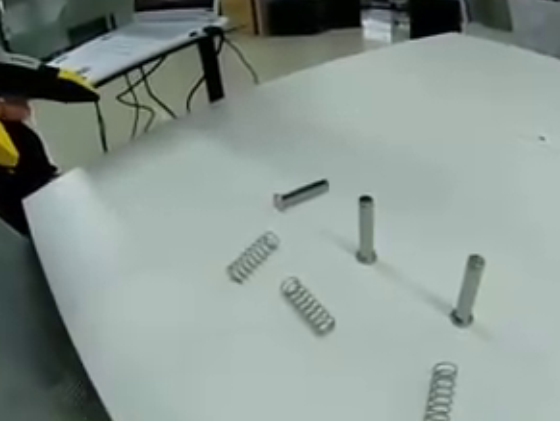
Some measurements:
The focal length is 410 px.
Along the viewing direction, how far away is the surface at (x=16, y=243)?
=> 16.3 in
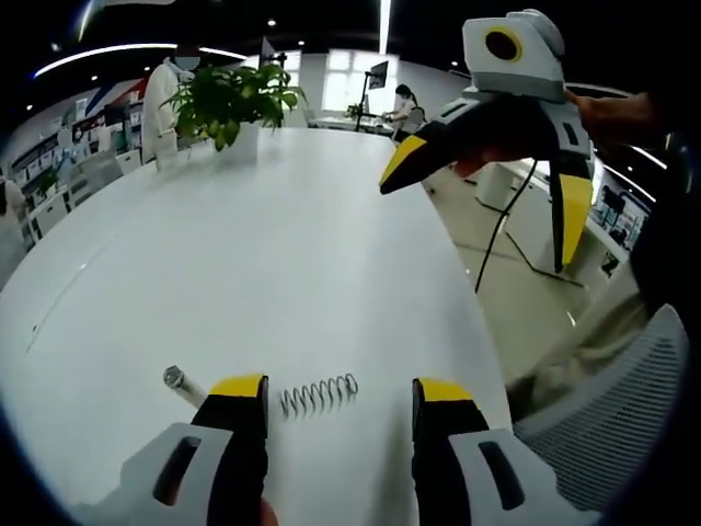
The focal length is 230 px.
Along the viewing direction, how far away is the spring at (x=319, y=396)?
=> 5.6 in
